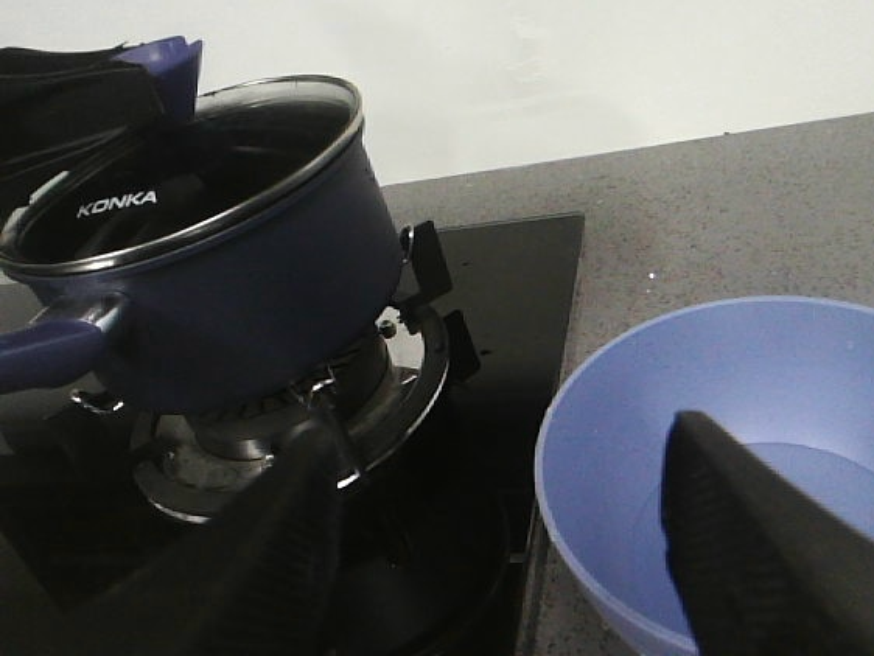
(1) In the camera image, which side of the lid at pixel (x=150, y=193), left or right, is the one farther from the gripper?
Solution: Left.
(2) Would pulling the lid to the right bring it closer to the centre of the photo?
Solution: Yes.
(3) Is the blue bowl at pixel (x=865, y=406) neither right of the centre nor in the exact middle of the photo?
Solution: No.
